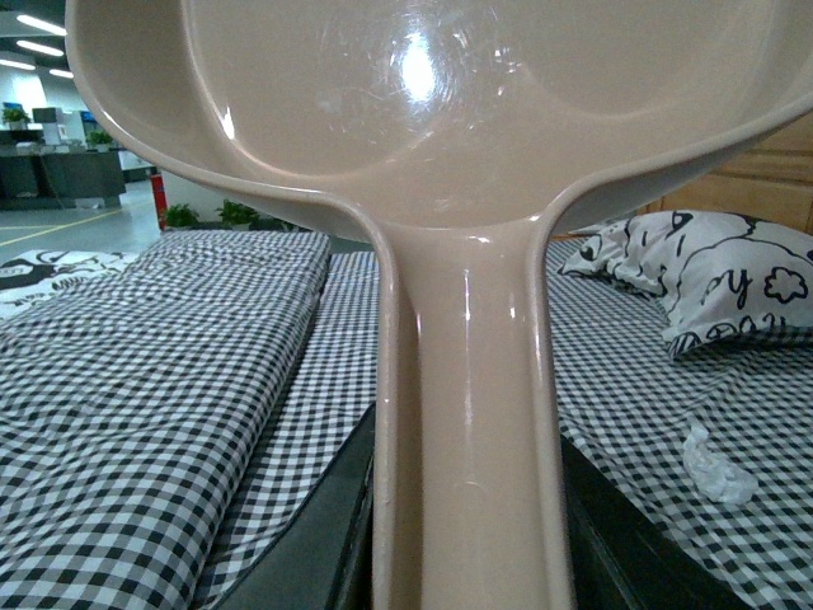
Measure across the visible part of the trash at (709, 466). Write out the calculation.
Real size ~ 9.3 cm
Endpoints: (685, 442), (744, 501)
Apparent size = sqrt((744 - 685)**2 + (501 - 442)**2) = 83 px
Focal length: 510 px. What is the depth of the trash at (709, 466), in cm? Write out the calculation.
Depth = focal length * real size / apparent size = 510 * 9.3 / 83 = 57.1 cm
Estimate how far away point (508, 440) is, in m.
0.079
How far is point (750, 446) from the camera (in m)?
0.611
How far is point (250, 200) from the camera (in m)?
0.101
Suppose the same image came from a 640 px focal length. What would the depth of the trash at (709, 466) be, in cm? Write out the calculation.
Depth = focal length * real size / apparent size = 640 * 9.3 / 83 = 71.7 cm
